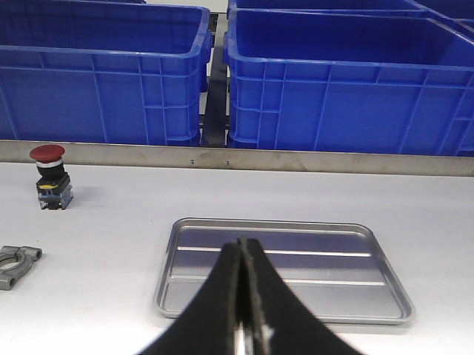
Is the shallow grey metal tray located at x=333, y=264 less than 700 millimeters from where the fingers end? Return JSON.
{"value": true}
